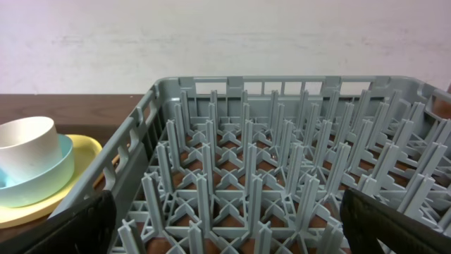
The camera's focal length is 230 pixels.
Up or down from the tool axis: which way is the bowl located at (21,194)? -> down
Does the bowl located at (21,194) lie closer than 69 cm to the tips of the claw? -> yes
